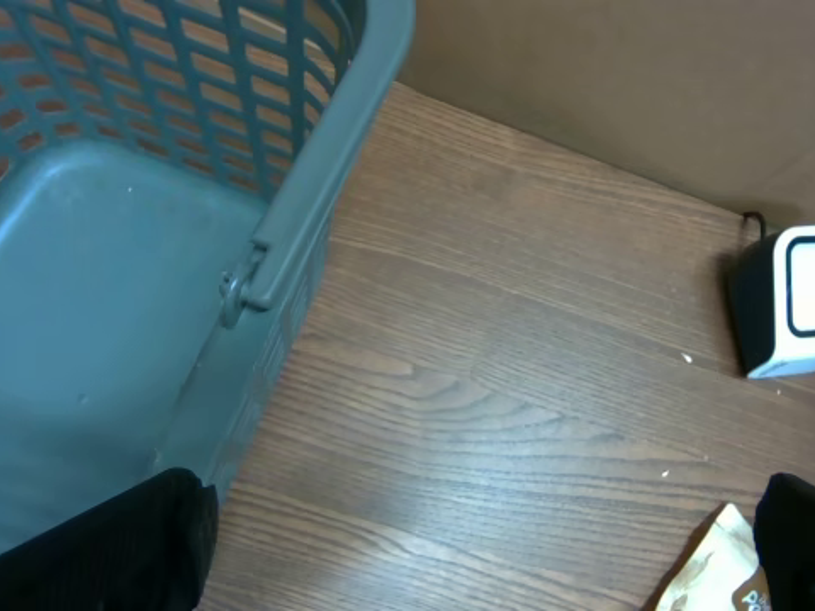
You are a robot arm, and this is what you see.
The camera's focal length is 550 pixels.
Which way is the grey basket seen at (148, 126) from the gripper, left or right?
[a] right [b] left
[b] left

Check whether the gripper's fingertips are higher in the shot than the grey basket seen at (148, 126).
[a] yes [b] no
[b] no

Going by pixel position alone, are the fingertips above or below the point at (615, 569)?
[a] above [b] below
[a] above

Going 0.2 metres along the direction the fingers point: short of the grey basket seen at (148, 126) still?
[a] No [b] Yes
[b] Yes

